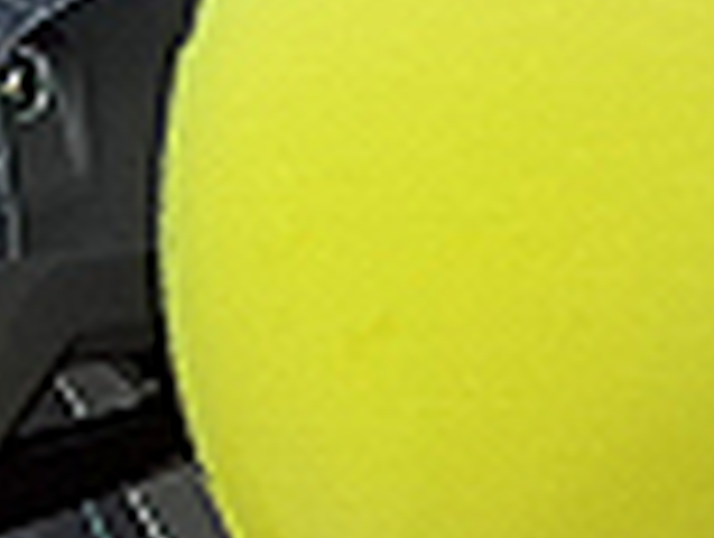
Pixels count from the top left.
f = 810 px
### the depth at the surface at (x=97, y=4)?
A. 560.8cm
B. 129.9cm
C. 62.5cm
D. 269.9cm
C

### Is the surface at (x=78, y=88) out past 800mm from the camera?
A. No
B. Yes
A

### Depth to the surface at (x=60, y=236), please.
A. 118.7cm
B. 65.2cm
B

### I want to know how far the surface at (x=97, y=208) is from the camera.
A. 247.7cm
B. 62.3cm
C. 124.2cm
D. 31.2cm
B

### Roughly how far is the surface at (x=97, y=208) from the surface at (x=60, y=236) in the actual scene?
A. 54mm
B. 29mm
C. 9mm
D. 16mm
A

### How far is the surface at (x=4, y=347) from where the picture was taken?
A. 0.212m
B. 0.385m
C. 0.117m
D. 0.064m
A

